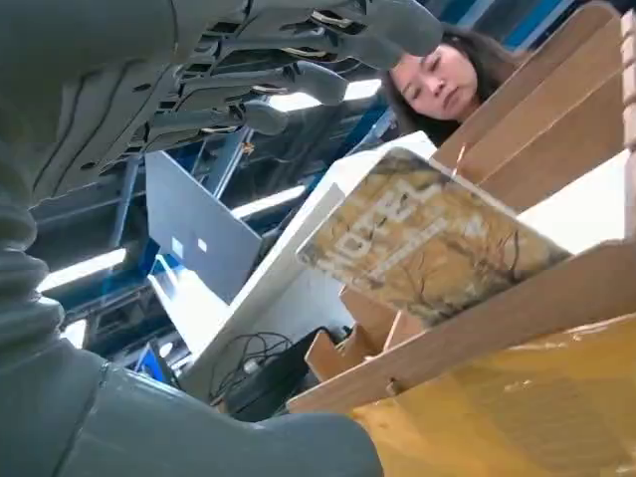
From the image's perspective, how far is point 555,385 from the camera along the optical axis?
0.09m

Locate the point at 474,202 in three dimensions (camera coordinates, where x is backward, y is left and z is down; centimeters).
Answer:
(-8.3, -3.1, -0.7)

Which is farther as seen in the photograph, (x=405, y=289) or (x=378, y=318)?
(x=378, y=318)

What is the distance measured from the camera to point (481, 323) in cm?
10.3

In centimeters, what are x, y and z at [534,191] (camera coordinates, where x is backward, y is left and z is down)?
(-15.8, -8.3, -1.8)

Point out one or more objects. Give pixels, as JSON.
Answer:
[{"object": "patterned card", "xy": [427, 239]}]

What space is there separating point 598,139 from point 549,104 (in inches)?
1.84

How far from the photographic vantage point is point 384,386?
0.463ft

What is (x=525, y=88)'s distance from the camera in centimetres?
18.8

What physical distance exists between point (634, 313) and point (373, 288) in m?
0.06

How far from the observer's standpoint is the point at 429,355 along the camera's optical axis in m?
0.12

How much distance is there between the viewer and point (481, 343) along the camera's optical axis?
10.6cm

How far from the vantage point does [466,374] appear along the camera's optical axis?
0.11 meters

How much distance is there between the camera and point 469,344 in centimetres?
10.9

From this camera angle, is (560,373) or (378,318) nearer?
(560,373)

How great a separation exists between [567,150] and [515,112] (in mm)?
50

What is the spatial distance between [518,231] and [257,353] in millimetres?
834
